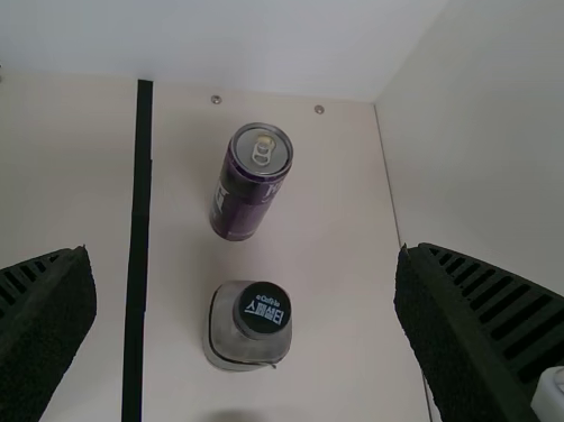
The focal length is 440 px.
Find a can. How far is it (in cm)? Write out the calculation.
Position in the image: (260, 152)
Edges: (221, 174), (277, 190)
Span in the image = √((277 - 221)² + (190 - 174)²) = 58 px
Actual span ≈ 5.2 cm
Distance = focal length · actual span / span in the image = 440 · 5.2 / 58 = 39.4 cm
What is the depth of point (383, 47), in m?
0.533
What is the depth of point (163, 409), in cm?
41.9
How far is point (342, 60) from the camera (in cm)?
54.7
